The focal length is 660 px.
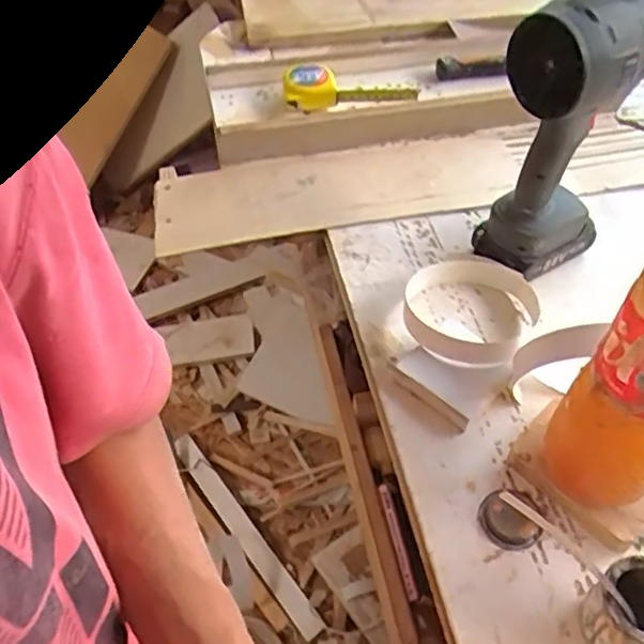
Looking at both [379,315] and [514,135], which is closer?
[379,315]

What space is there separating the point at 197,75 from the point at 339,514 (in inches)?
45.71

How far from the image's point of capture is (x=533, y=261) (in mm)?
627

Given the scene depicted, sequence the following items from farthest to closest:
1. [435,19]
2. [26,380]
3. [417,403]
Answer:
[435,19] → [417,403] → [26,380]

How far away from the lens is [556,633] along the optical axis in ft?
1.485

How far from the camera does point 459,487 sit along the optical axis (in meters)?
0.516

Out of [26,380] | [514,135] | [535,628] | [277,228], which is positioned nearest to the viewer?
[26,380]

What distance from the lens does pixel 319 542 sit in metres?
1.219

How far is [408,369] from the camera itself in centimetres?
57.5

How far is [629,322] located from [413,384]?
0.225 meters

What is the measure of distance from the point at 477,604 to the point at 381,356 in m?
0.220

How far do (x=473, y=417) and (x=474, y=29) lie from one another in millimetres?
611

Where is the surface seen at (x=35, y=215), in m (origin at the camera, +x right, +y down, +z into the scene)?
(-0.111, -0.041, 0.257)

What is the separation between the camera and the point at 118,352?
33.5 centimetres

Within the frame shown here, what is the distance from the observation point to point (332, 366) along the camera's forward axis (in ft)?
2.805

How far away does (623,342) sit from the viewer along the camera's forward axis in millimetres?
378

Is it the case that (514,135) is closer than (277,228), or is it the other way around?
(277,228)

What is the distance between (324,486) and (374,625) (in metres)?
0.282

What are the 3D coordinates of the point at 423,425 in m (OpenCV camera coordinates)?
(0.085, 0.087, 0.554)

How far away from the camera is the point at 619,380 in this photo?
39.1 cm

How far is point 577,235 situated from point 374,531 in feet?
1.210

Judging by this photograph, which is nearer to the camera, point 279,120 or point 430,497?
point 430,497

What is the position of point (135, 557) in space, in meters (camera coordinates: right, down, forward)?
(-0.093, 0.117, 0.327)
